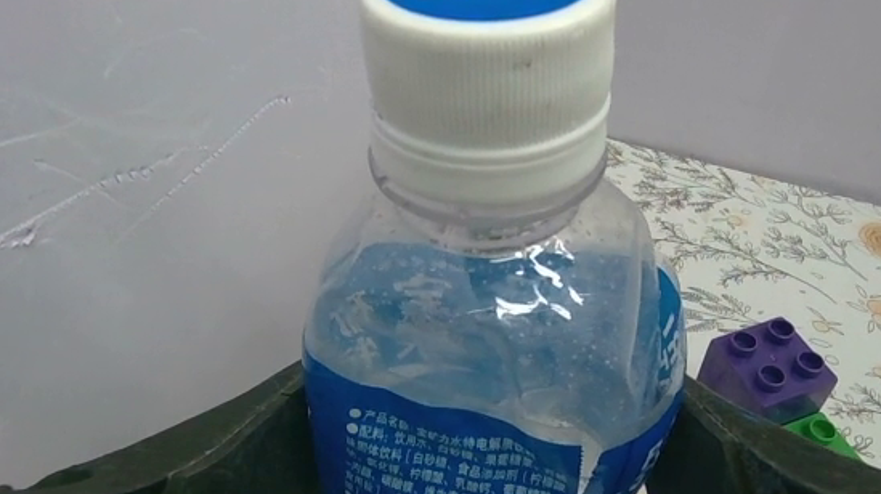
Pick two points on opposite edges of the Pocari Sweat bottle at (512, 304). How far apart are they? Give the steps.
Real size: about 6.3 cm
Edge pixels: (315, 304), (679, 304)
Apparent size = 679 - 315 = 364 px
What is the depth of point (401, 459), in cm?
9.7
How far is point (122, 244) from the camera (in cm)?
18.7
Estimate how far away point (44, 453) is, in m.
0.18
